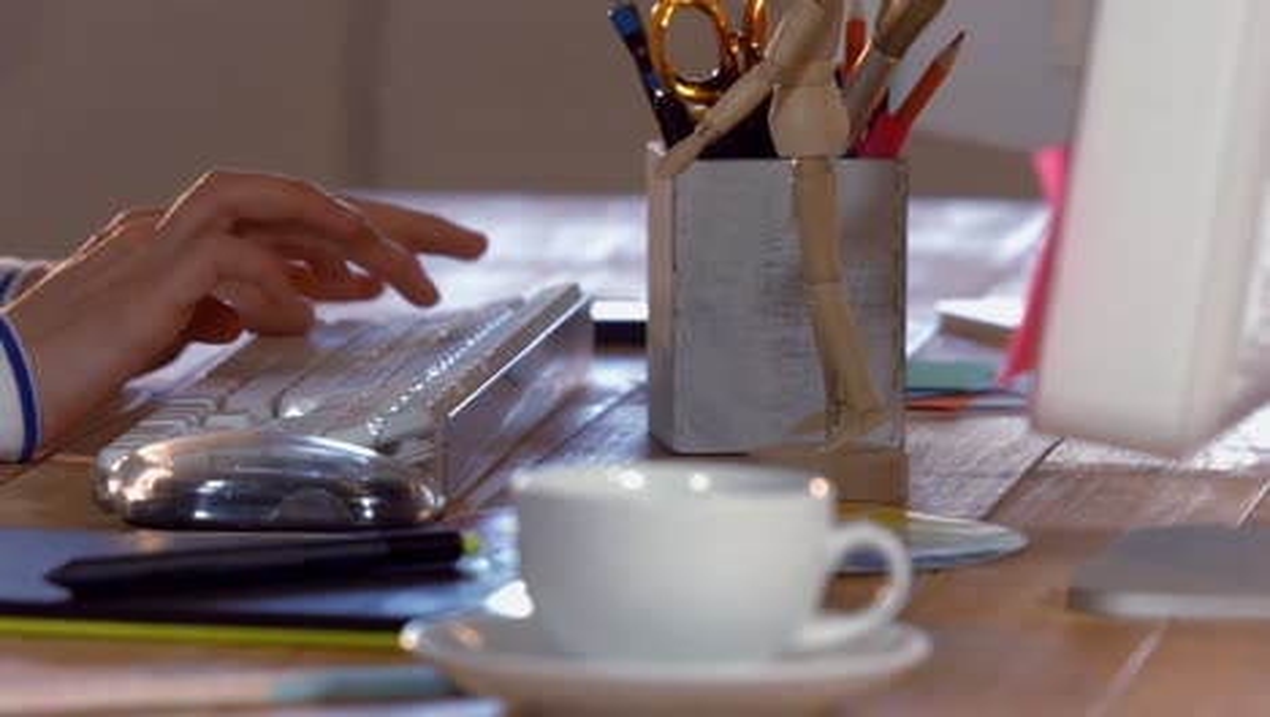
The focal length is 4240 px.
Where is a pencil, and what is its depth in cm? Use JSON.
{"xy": [929, 82], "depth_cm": 165.3}
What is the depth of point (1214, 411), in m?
1.271
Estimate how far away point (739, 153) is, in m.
1.654
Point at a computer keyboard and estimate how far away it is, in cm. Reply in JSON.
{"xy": [394, 384], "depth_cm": 162.9}
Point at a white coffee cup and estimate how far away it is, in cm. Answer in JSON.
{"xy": [693, 560], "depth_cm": 113.5}
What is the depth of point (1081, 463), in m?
1.650
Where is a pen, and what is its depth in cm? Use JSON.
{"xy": [259, 563], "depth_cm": 132.8}
